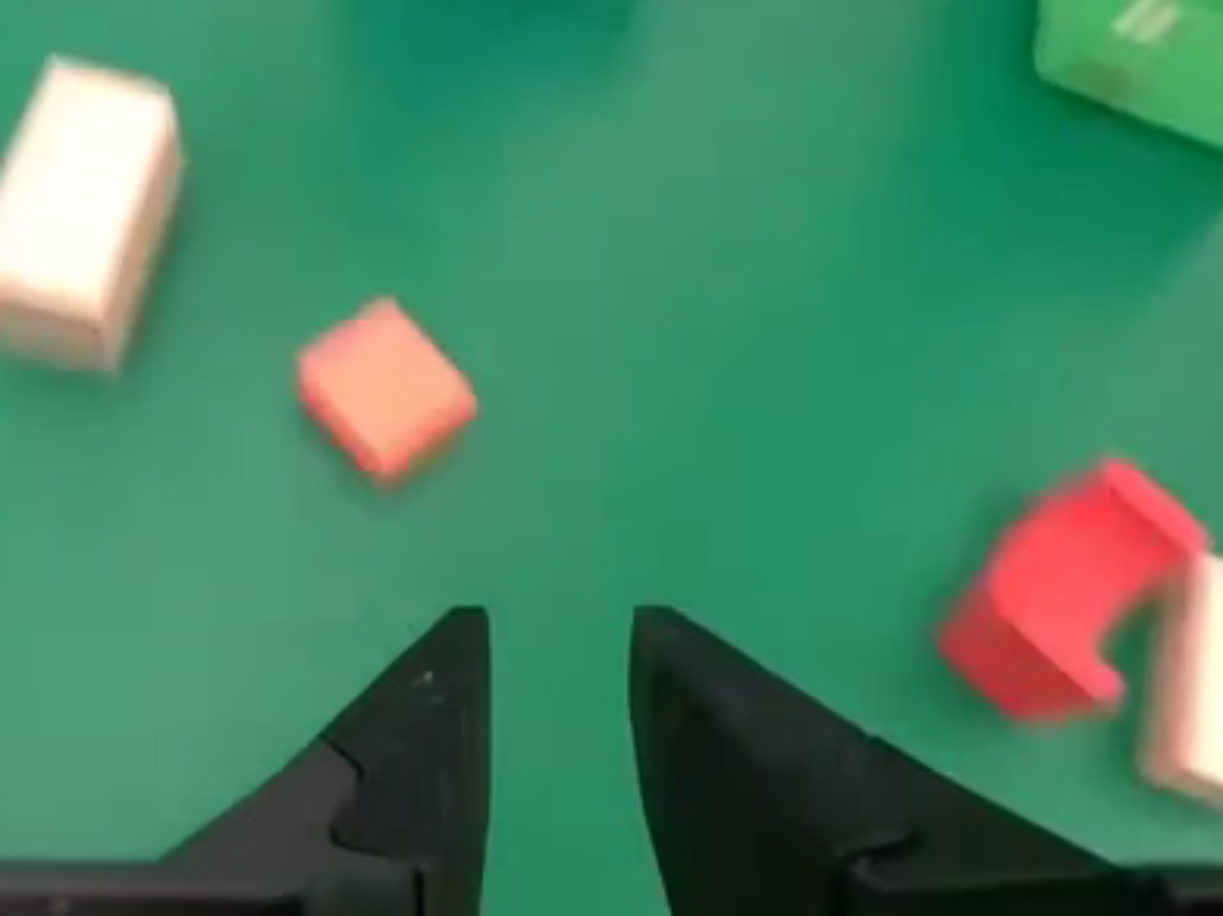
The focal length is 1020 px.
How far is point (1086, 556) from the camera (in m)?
0.254
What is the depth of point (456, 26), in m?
0.311
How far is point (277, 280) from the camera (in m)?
0.268
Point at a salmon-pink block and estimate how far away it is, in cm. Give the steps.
Position in the image: (384, 390)
Edge pixels: (331, 330), (435, 448)
Size in the image = √((435 − 331)² + (448 − 330)²) = 157 px
Physical size ≈ 3.9 cm
Depth = focal length × physical size ÷ size in the image = 1020 × 3.9 ÷ 157 = 25.3 cm
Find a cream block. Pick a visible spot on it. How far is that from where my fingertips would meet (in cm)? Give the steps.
Where the fingertips would meet: at (560, 669), depth ≈ 11.0 cm
Cream block: at (76, 205), depth ≈ 22.6 cm
Ahead = object depth − fingertip depth = 22.6 − 11.0 = 11.6 cm
Right of the fingertips ≈ -9.7 cm
Down from the fingertips ≈ -8.3 cm
Straight-line distance = √(ahead² + right² + down²) = √(11.6² + (-9.7)² + (-8.3)²) = 17.2 cm
